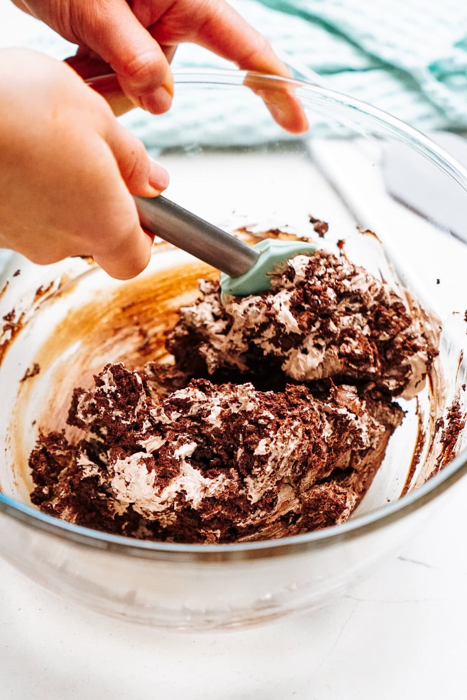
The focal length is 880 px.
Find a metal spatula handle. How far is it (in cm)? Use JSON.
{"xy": [196, 236], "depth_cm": 41.6}
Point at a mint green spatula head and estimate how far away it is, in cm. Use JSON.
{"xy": [264, 266], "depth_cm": 43.1}
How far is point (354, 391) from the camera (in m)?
0.412
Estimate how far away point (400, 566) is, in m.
0.401
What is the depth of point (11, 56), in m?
0.323
